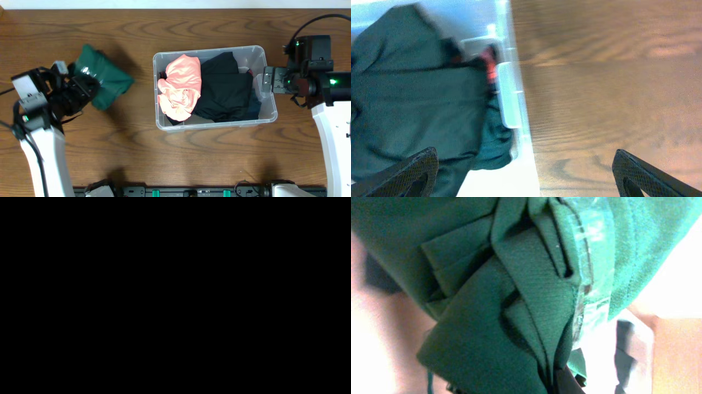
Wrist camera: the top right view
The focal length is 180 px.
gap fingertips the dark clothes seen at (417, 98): 19.2 centimeters.
